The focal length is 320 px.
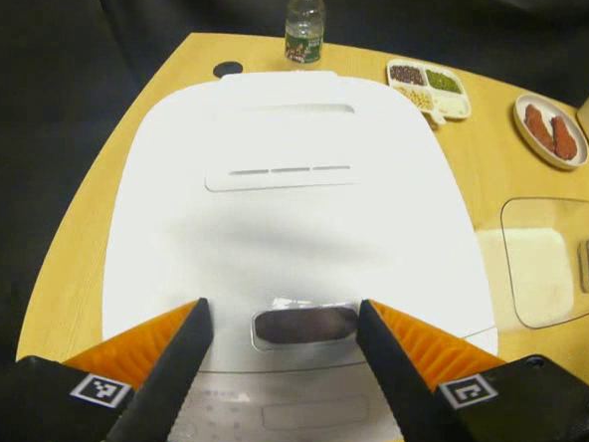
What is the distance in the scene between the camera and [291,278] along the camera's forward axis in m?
0.175

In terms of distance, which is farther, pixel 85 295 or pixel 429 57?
pixel 429 57

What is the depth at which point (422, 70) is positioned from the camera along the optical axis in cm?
48.8

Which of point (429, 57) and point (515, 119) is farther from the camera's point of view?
point (429, 57)

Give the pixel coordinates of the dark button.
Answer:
(305,325)

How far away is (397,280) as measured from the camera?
0.173 meters

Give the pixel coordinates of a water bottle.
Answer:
(305, 17)

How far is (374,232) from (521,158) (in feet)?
1.376

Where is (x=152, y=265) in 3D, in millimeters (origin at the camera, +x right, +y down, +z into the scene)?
(-82, 32, 172)

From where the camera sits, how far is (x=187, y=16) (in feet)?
1.833

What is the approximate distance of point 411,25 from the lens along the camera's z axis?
539mm

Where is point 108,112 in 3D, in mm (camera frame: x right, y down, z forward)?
(-511, -316, 712)

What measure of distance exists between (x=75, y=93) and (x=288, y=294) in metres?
0.769

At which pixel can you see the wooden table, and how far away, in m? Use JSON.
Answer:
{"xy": [68, 288], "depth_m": 0.310}

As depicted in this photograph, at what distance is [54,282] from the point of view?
311 millimetres

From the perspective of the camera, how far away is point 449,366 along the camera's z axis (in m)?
0.095

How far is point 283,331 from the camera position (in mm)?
160

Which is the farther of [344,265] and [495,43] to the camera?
[495,43]

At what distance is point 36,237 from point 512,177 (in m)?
1.046

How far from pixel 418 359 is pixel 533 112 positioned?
1.960ft

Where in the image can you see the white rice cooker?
[298, 217]
